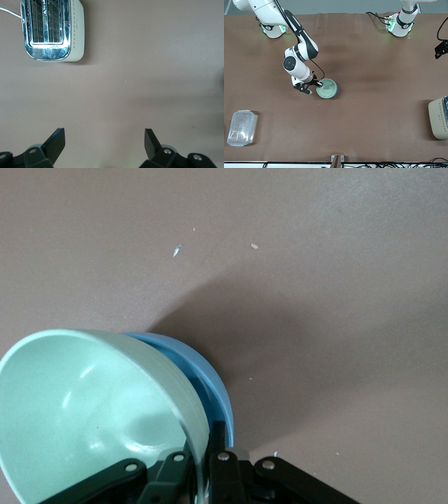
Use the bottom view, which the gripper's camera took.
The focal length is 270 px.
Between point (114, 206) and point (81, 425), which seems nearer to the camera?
point (81, 425)

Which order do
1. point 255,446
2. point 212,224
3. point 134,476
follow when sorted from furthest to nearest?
point 255,446, point 212,224, point 134,476

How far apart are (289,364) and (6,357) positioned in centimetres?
17.1

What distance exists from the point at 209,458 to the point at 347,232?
15.7cm

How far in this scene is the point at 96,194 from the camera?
0.203 meters

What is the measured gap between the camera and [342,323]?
0.609 feet

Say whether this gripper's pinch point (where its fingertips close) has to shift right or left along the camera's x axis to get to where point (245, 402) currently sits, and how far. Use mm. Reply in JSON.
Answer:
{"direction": "right", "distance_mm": 26}

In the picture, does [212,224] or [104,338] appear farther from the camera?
[212,224]

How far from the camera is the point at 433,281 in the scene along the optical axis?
16.7 cm

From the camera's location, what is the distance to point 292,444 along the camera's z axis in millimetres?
217

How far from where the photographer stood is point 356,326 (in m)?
0.184

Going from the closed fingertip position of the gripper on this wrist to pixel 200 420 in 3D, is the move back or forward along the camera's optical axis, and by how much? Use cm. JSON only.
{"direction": "back", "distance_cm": 3.4}

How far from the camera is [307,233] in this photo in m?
0.177

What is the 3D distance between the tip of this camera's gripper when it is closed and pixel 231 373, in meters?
0.061

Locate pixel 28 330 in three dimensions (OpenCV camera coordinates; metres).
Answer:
(-0.181, -0.006, 0.246)

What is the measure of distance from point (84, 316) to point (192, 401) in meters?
0.151

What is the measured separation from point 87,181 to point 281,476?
0.764ft

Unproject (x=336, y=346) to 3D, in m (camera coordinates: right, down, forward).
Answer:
(0.078, 0.007, 0.191)

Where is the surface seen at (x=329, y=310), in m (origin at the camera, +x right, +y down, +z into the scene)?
(0.071, -0.018, 0.186)

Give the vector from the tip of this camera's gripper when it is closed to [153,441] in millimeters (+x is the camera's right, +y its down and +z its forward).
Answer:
(-41, 15, 29)

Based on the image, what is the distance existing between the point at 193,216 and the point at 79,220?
0.303 ft

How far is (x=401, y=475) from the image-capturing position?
20.1 centimetres

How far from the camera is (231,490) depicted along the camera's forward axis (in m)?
0.089

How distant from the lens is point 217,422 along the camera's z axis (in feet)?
0.508

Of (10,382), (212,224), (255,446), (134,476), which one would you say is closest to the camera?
(134,476)

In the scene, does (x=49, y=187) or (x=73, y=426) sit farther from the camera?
(x=49, y=187)

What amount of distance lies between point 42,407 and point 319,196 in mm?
215
